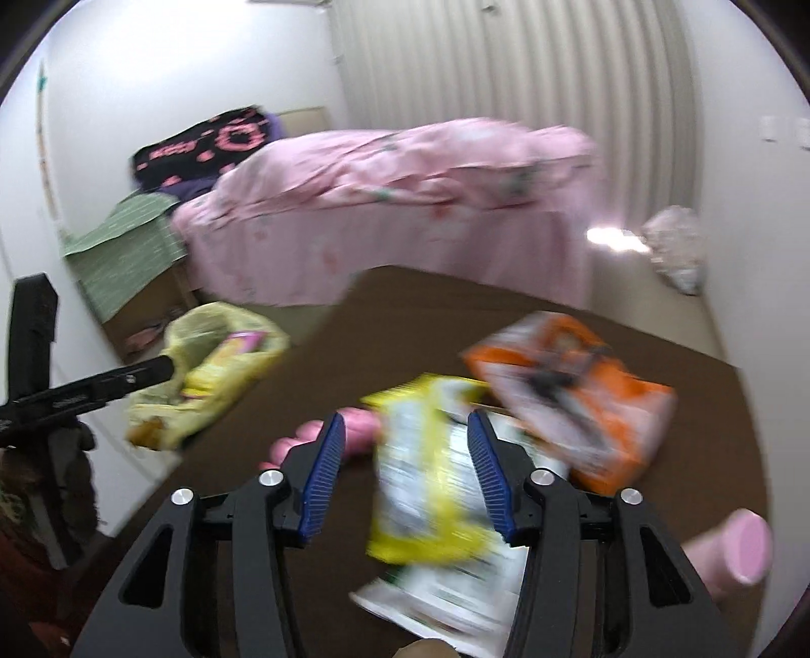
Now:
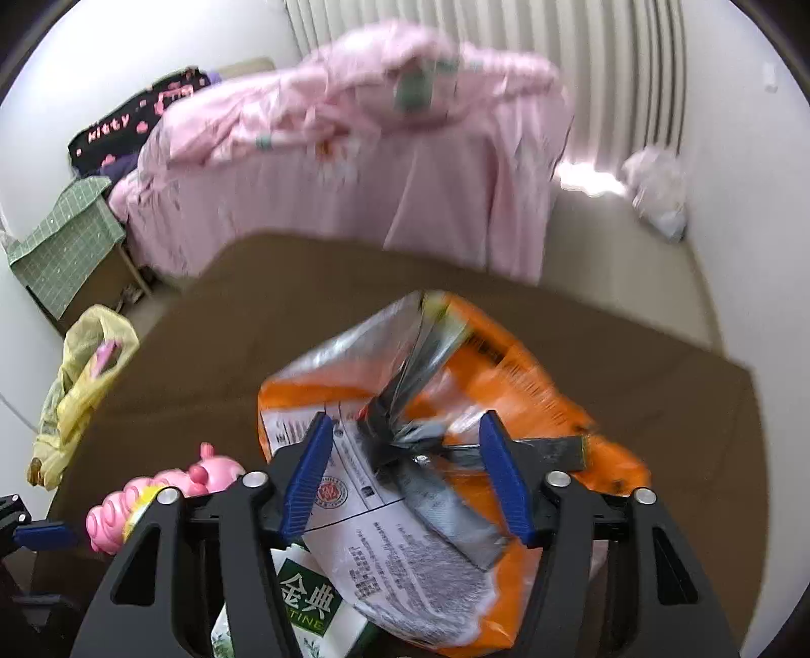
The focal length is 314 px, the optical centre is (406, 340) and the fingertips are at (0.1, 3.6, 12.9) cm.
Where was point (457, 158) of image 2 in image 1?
[537, 229]
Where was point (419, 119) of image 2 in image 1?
[518, 202]
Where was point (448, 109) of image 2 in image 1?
[535, 194]
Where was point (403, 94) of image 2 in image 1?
[510, 182]
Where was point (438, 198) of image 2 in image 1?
[520, 257]
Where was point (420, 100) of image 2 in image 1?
[521, 189]
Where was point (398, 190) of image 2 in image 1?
[492, 249]
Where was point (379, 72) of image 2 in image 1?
[499, 165]
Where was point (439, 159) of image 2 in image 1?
[523, 228]
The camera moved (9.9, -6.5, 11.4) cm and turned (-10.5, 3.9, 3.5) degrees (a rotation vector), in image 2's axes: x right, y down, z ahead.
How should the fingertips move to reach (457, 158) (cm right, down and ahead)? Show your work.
In image 1: (537, 229)
Lens distortion: too large to triangulate
Depth ≈ 26.8 cm
Right of the camera ≈ 5.1 cm
Down from the camera ≈ -17.9 cm
From the fingertips = (right, down, depth) − fingertips = (5.1, -17.9, 26.8) − (0.1, 3.6, 12.9) = (5.0, -21.5, 13.9) cm
Between the fingers? no
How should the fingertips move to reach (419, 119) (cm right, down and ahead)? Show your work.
In image 1: (518, 202)
Lens distortion: too large to triangulate
Depth ≈ 23.2 cm
Right of the camera ≈ 1.3 cm
Down from the camera ≈ -20.0 cm
From the fingertips = (right, down, depth) − fingertips = (1.3, -20.0, 23.2) − (0.1, 3.6, 12.9) = (1.2, -23.6, 10.3) cm
Between the fingers? no
